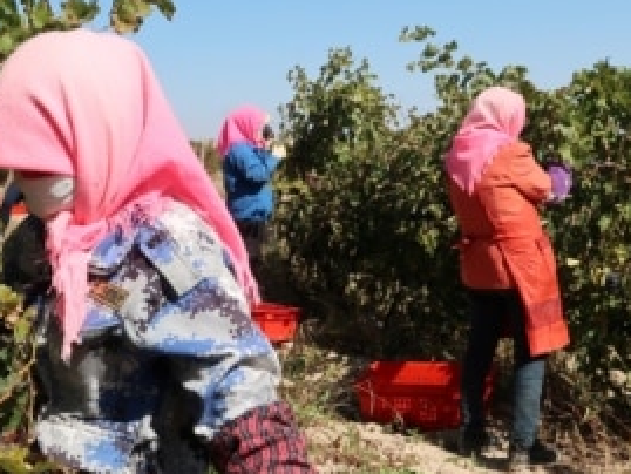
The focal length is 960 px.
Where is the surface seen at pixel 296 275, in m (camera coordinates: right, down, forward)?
(-0.16, 0.31, 7.71)

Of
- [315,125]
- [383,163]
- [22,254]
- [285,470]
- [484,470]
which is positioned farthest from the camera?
[315,125]

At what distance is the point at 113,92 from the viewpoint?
5.34 ft

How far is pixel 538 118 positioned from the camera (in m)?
5.59

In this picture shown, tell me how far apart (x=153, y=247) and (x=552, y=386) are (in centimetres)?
435

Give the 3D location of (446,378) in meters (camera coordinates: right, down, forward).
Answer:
(0.70, 0.78, 5.35)

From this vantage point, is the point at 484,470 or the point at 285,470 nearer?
the point at 285,470

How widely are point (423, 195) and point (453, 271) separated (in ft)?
1.77

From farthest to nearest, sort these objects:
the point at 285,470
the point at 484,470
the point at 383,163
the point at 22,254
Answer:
the point at 383,163, the point at 484,470, the point at 22,254, the point at 285,470

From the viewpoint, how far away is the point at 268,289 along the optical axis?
8.17 meters

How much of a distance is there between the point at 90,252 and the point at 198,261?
20 centimetres

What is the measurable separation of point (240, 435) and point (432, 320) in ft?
16.7

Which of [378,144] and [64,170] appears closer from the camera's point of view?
[64,170]

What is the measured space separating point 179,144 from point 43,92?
258mm

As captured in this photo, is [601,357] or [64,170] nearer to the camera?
[64,170]

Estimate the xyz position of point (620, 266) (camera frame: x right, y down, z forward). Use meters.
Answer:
(1.49, 0.16, 5.08)

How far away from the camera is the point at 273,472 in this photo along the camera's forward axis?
143 centimetres

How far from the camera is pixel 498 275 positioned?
15.5 ft

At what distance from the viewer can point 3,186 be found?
2802 millimetres

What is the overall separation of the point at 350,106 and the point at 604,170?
292 cm

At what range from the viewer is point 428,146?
6460mm

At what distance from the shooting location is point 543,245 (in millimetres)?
4789

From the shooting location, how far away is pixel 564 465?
16.2 feet
